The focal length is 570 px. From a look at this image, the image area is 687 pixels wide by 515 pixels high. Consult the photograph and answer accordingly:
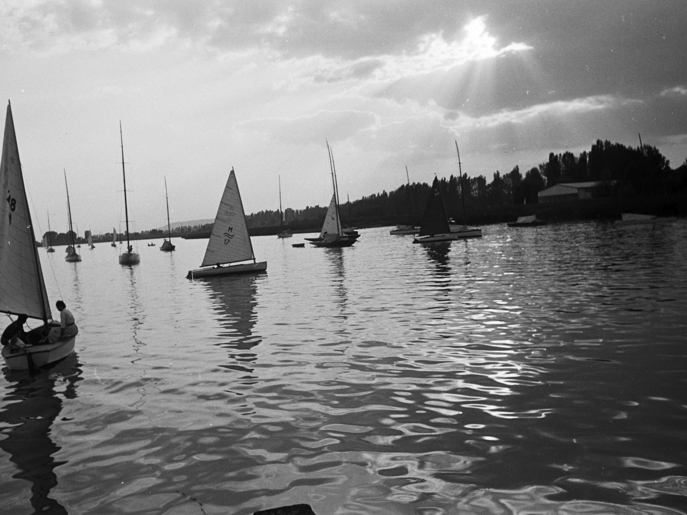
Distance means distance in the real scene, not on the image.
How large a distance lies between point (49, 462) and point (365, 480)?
5.19 metres

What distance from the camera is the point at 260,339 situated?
1849cm

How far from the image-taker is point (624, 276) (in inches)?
1108

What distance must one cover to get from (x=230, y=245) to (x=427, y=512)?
3909 centimetres

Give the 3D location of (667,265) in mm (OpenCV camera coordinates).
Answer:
(17695, 426, 31429)

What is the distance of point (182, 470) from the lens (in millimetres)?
8280

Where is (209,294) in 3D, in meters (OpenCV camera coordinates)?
(-8.07, 2.22, 33.88)

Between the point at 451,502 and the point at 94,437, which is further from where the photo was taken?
the point at 94,437

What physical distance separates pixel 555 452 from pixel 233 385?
730 cm

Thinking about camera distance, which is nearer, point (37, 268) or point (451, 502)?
point (451, 502)

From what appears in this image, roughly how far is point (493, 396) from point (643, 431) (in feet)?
9.03

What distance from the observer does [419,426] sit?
953 centimetres

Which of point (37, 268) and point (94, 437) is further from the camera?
point (37, 268)

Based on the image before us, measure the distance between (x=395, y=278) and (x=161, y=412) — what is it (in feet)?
82.8

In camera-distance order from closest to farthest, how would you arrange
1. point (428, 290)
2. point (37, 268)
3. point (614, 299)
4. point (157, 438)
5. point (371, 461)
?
point (371, 461), point (157, 438), point (37, 268), point (614, 299), point (428, 290)

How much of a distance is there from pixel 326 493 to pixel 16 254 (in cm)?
1329

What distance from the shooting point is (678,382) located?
1119 cm

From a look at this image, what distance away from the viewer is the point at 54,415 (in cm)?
1161

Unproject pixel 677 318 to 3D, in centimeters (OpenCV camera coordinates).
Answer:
(1003, 183, 1730)

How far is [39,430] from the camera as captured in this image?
10.6 meters

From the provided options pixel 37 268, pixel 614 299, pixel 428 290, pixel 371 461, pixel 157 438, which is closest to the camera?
pixel 371 461

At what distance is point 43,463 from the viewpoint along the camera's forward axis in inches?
353

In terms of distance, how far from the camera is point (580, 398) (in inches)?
415
